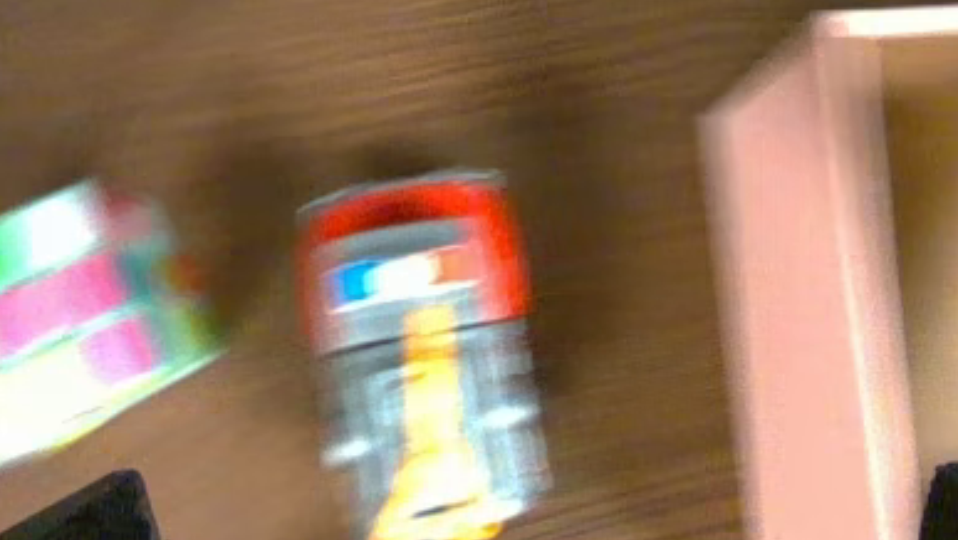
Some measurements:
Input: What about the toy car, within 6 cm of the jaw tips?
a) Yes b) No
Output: b
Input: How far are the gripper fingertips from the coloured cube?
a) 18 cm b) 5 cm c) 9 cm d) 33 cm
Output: a
